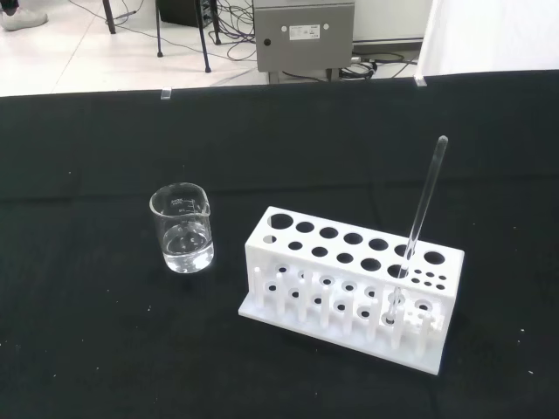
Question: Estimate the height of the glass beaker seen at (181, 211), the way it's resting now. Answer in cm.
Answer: About 10 cm.

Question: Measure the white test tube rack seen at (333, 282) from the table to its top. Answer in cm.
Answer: About 9 cm.

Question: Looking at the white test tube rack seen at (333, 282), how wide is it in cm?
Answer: About 13 cm.

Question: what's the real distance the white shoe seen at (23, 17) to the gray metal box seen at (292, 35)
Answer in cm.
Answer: About 178 cm.

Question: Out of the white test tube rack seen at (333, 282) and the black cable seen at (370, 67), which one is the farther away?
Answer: The black cable.

